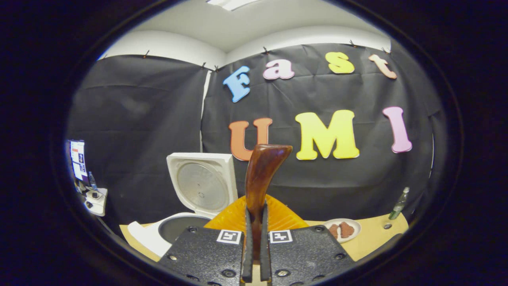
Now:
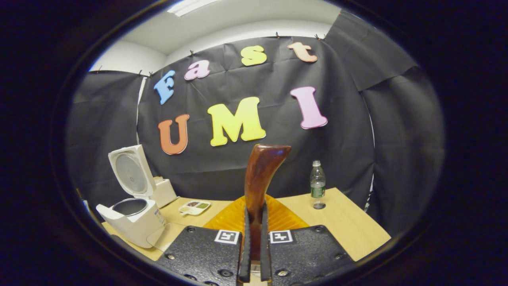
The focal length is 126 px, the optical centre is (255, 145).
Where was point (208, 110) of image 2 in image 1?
[297, 118]
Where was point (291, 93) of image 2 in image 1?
[383, 111]
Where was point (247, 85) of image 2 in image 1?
[338, 96]
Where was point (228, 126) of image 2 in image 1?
[319, 140]
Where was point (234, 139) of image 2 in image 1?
[325, 155]
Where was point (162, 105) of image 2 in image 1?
[236, 103]
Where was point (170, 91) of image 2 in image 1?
[246, 89]
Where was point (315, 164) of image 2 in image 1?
[405, 190]
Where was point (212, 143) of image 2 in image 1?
[299, 156]
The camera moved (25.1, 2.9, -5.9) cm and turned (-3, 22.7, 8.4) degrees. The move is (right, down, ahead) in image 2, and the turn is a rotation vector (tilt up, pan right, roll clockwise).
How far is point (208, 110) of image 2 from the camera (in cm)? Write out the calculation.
In image 1: (297, 118)
Lens distortion: too large to triangulate
Depth by eye ≈ 79.5 cm
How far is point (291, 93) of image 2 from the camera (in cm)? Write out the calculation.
In image 1: (383, 111)
Lens distortion: too large to triangulate
Depth by eye ≈ 69.9 cm
